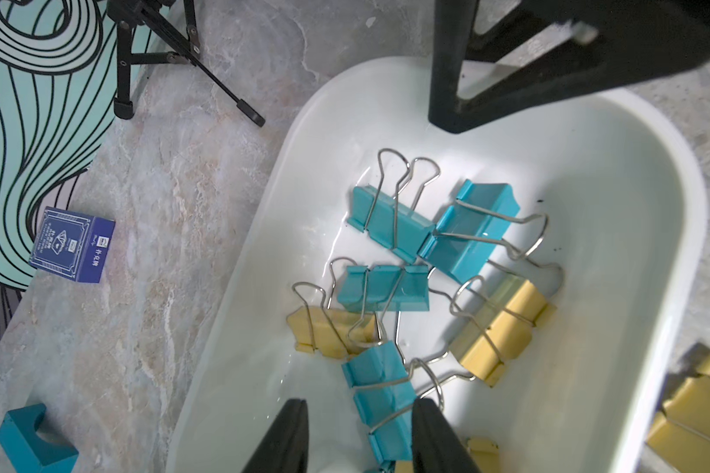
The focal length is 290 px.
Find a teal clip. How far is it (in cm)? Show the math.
Pixel: (396, 285)
Endpoints: (340, 288), (427, 288)
Apparent span = 427 − 340 = 87 px
True span ≈ 5.3 cm
Depth = focal length × true span ÷ apparent span = 290 × 5.3 ÷ 87 = 17.7 cm
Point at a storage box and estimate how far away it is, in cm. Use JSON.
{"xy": [73, 240], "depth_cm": 28.2}
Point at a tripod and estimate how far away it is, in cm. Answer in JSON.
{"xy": [134, 0], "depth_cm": 21.3}
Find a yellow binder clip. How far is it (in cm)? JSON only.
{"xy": [700, 409], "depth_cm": 12.2}
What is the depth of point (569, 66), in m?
0.08
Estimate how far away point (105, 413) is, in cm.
25.7
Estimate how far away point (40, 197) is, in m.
0.34
